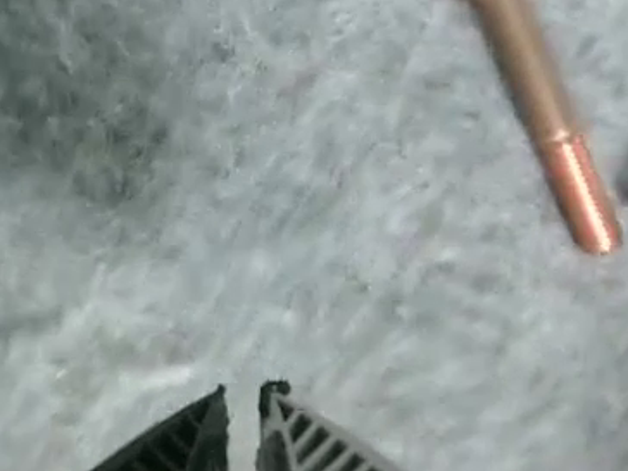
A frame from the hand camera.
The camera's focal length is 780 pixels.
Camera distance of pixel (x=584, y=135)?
Roughly 18.4 centimetres
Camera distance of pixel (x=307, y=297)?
Roughly 17.1 centimetres
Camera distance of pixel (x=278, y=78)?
Roughly 16.9 centimetres
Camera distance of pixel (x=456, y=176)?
Roughly 17.8 centimetres
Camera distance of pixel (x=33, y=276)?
Roughly 15.9 centimetres
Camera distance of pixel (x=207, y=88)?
Roughly 16.6 centimetres
